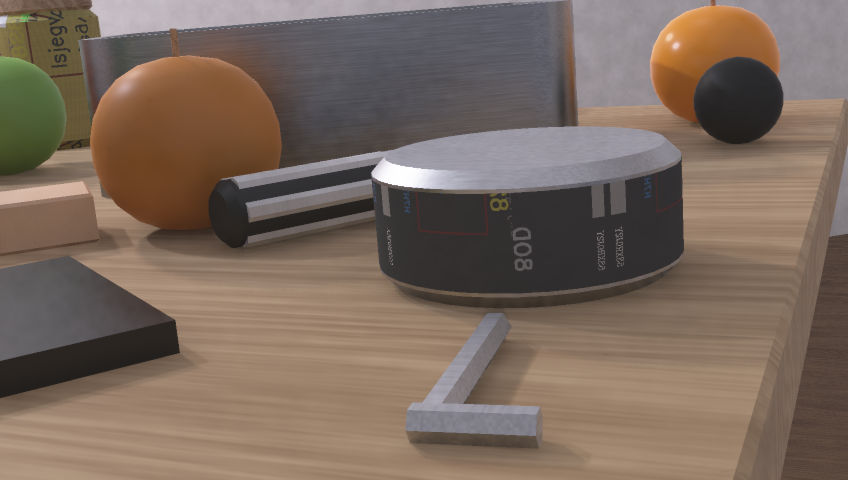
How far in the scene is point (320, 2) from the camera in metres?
3.132

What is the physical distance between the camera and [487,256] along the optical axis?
25.7cm

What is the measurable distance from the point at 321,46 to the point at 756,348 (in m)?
0.292

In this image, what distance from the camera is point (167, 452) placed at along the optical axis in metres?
0.192

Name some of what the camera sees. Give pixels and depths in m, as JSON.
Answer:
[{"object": "hex key", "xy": [473, 420], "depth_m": 0.182}, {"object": "ball", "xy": [738, 100], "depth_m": 0.466}]

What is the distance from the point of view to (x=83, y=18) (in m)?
0.677

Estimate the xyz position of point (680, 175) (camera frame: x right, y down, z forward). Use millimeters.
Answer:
(68, -17, 277)

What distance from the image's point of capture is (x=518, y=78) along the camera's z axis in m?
0.480

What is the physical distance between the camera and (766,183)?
0.392 m

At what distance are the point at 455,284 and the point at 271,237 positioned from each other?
0.107 metres

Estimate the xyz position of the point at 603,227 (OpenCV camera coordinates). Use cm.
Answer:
(4.4, -0.3, 25.5)

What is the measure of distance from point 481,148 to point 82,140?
46.0 centimetres

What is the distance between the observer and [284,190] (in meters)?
0.350

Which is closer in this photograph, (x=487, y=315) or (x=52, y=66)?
(x=487, y=315)

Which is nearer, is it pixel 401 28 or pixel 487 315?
pixel 487 315

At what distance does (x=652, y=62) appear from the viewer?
55.7cm

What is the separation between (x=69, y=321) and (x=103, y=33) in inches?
114.19

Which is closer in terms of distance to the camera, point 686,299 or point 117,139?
point 686,299
